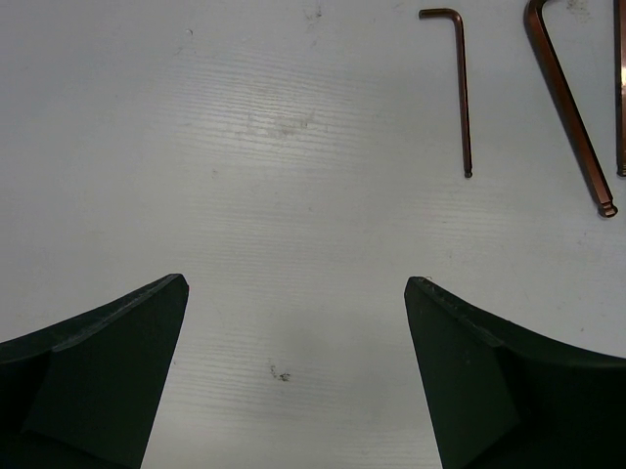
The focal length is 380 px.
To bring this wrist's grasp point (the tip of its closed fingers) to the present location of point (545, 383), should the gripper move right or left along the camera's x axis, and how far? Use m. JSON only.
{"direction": "right", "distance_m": 0.044}

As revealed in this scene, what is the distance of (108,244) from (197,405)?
13.9cm

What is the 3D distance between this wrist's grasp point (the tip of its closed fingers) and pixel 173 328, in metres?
0.047

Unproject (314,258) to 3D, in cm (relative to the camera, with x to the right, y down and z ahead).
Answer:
(0.3, 1.3, 28.8)

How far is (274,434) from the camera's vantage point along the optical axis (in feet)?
0.959

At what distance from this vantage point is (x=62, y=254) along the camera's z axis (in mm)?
286

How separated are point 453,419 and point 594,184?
268 mm

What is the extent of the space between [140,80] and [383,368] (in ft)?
0.932

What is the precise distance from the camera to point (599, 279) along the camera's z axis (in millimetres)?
290

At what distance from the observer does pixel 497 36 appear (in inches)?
11.13

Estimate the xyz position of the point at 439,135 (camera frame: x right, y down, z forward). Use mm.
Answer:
(97, -79, 285)

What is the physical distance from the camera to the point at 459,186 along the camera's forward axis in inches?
11.28

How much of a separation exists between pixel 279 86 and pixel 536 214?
0.217 metres

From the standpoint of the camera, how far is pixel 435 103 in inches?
11.19

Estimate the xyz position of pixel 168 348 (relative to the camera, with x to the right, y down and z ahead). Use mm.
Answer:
(-49, 37, 132)

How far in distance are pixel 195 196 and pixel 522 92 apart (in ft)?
0.847

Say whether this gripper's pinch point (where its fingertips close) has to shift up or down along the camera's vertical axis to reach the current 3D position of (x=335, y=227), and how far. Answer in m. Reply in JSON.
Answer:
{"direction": "up", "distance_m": 0.027}

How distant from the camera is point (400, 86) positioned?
0.931 ft

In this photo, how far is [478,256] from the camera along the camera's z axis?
289 mm

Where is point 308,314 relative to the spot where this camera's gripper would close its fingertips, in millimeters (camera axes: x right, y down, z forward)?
(5, 38, 140)

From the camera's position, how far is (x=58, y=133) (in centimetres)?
28.3

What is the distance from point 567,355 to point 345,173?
0.227 meters
